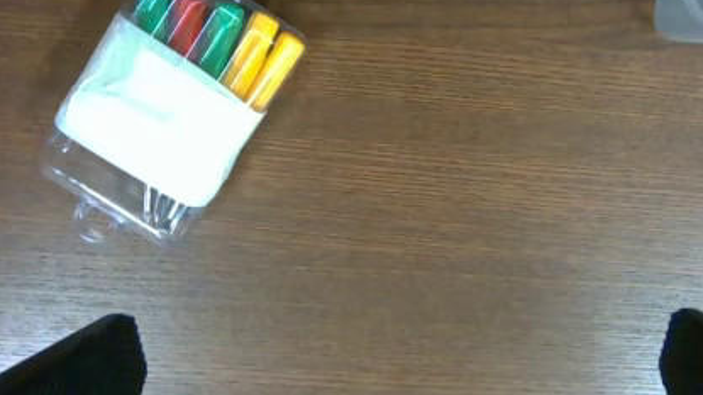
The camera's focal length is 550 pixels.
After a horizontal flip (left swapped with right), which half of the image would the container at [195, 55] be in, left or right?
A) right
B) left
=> A
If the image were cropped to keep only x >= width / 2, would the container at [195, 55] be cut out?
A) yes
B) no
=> A
